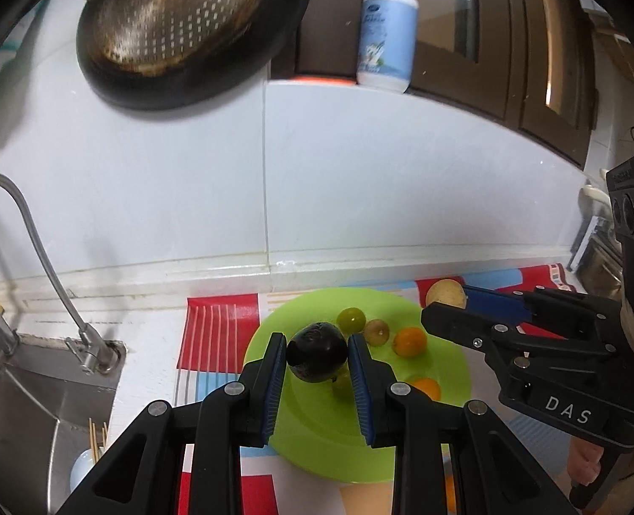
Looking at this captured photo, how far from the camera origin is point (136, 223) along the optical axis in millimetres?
242

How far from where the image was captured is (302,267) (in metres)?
0.31

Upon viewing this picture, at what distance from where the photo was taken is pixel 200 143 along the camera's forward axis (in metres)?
0.21

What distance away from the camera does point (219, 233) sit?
0.893 ft

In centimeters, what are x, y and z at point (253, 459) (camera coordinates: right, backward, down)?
(-5.2, -15.8, 16.1)

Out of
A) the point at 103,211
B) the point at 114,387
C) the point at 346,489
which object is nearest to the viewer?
the point at 346,489

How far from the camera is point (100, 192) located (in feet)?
0.69

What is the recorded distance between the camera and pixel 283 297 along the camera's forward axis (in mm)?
302

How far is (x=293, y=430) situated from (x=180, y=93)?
29.5cm

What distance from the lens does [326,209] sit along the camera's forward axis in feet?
0.92

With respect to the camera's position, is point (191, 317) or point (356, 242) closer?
point (191, 317)

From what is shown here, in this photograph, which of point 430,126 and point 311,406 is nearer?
point 311,406

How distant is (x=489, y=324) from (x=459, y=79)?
1.173 feet

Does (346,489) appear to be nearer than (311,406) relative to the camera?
Yes

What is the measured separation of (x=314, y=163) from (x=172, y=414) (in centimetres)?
23.9

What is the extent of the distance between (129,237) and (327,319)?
25.2 cm

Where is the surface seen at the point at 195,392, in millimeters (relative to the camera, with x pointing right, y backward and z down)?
(-112, -195, 121)

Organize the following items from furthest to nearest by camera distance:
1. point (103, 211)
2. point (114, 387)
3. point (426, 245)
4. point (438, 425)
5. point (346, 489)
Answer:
point (426, 245) → point (103, 211) → point (114, 387) → point (346, 489) → point (438, 425)

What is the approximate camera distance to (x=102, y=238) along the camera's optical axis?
0.781 feet

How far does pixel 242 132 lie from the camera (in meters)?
0.22

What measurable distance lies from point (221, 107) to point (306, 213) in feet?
0.47

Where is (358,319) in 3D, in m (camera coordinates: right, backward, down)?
(0.044, -0.266, 0.065)

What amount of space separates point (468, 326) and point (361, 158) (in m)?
0.20
